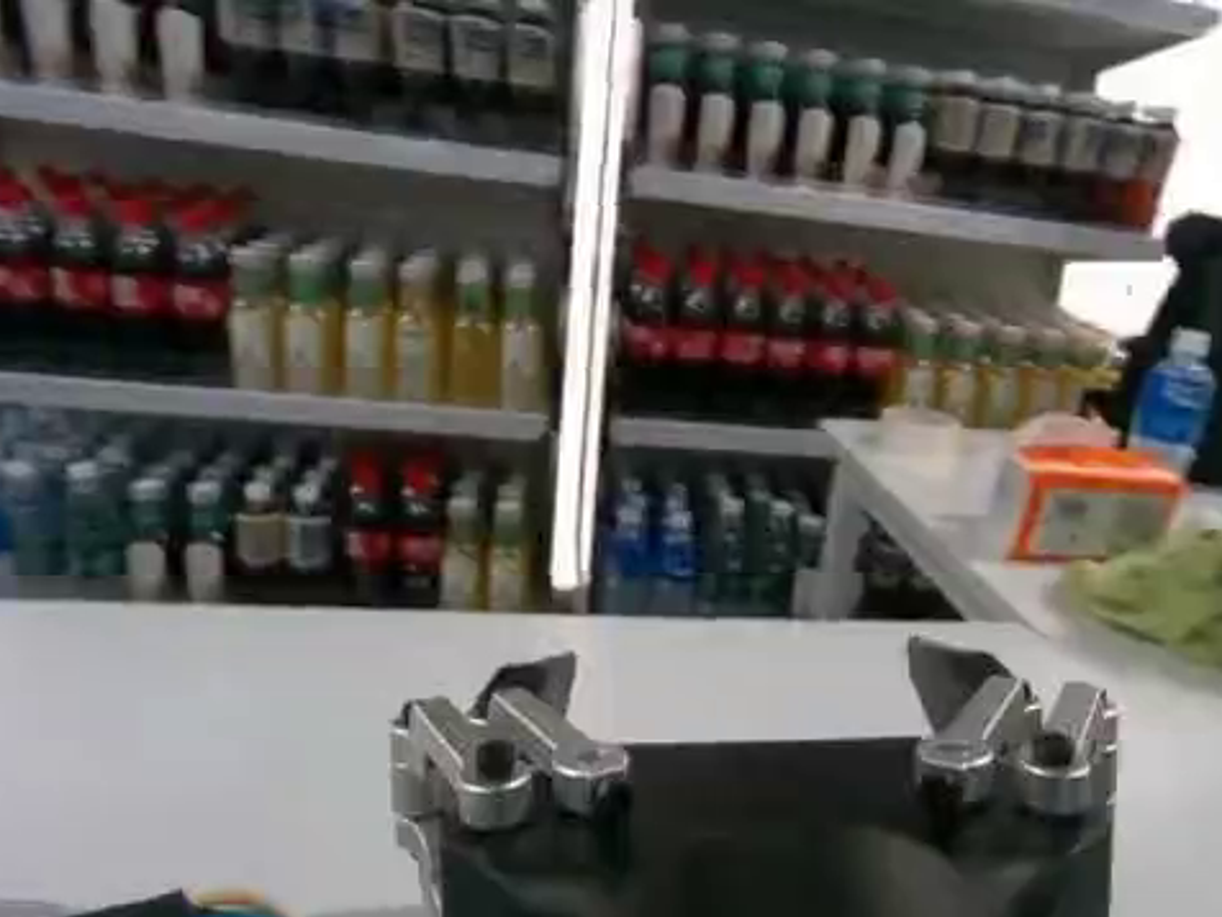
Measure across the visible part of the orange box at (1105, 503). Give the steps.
Real size ≈ 16.1 cm
Edges: (992, 503), (1177, 503)
Apparent size = 1177 - 992 = 185 px
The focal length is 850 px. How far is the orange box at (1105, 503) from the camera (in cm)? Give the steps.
Distance = focal length × real size / apparent size = 850 × 16.1 / 185 = 74.0 cm
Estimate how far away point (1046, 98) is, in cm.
129.2
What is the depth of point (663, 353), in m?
1.274
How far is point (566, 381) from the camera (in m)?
1.148
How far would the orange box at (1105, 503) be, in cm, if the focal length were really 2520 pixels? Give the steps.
Distance = focal length × real size / apparent size = 2520 × 16.1 / 185 = 219.3 cm
